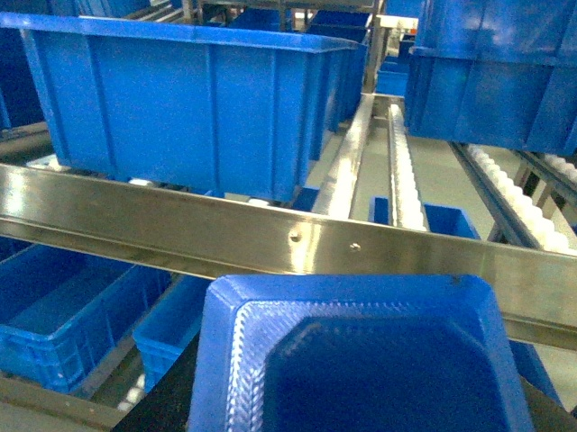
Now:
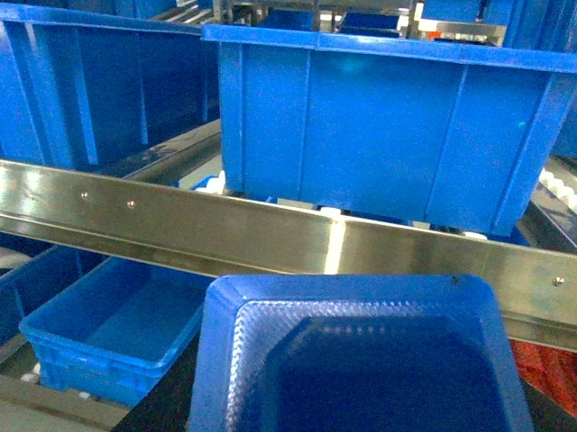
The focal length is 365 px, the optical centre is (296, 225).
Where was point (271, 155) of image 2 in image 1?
[83, 132]
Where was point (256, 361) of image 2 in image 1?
moved
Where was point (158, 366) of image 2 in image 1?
[48, 339]
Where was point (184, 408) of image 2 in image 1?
on the gripper
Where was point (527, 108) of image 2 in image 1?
[270, 83]
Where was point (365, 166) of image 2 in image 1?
[158, 141]
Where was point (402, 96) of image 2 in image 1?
[170, 75]
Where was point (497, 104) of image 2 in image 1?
[246, 81]
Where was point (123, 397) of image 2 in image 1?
[25, 371]
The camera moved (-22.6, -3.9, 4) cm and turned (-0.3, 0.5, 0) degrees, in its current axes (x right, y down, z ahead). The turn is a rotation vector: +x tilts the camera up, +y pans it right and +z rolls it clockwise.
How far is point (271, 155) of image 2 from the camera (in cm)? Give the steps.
Same point in image 1: (83, 132)
Lens distortion: small
With the camera's turn undone = (83, 132) rotated by (0.3, -0.5, 0) degrees = (78, 129)
Shift in x = 78 - 271 = -193 px
Pixels from centre = 78 - 296 = -218 px
Depth = (focal length · move right - pixels from centre · move ahead) / shift = (365 · (-22.6) - (-218) · 4) / (-193) = (-8249 - (-872)) / (-193) = -7377 / (-193) = 38.2 cm
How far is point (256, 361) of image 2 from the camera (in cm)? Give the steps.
Same point in image 1: it moved, so can't triangulate
Depth ≈ 7.2 cm
